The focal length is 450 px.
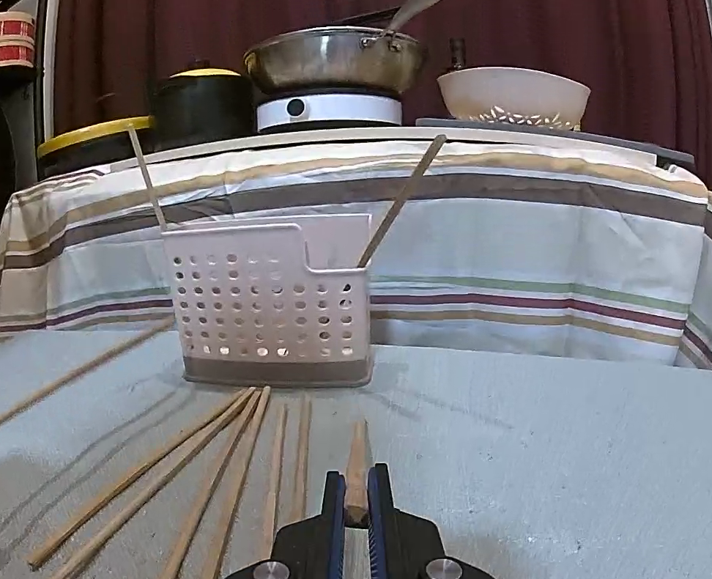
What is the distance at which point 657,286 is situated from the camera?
17.99 inches

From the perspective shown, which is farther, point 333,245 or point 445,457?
point 333,245

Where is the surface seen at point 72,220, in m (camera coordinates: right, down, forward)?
(-0.487, -0.141, 0.666)

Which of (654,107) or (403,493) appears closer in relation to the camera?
(403,493)

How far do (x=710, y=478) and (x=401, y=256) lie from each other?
1.374ft

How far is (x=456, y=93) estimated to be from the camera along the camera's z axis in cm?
61.2

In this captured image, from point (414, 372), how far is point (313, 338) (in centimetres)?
10.4

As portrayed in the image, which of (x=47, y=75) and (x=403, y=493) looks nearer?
(x=403, y=493)

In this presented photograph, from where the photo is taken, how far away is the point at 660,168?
0.480m

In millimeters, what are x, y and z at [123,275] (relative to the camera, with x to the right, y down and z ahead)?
(-380, -36, 669)

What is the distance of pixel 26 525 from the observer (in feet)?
0.673

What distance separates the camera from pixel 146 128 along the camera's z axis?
85.8 centimetres

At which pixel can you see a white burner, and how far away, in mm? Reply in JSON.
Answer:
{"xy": [328, 112], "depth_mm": 664}

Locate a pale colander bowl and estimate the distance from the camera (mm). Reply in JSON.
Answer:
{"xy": [515, 94], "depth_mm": 548}

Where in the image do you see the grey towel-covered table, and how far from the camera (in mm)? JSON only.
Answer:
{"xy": [606, 504], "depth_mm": 224}

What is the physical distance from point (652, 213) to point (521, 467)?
14.86 inches

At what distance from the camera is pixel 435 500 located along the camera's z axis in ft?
0.797

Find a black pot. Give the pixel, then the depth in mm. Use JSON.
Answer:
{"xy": [200, 97], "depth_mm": 760}

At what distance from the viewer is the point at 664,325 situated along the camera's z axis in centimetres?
45.4

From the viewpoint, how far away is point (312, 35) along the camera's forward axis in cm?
61.0

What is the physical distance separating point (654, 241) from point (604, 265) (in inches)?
2.90

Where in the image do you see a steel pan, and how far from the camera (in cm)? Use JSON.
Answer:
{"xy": [335, 61], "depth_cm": 63.4}
